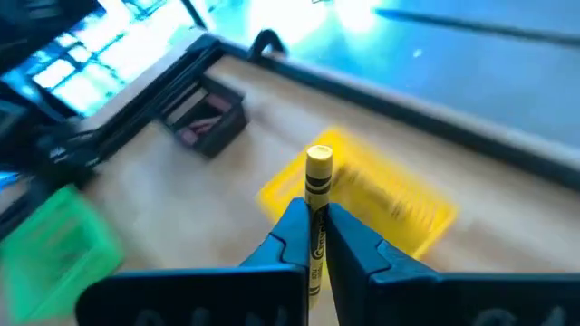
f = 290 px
Given the surface at (551, 228) and the yellow crayon seen at (318, 181), the farther one from the lens is the surface at (551, 228).
In camera coordinates, the surface at (555, 35) has a depth of 1418 millimeters.
The distance between the camera and the surface at (110, 49) comes out to 2823 millimeters.
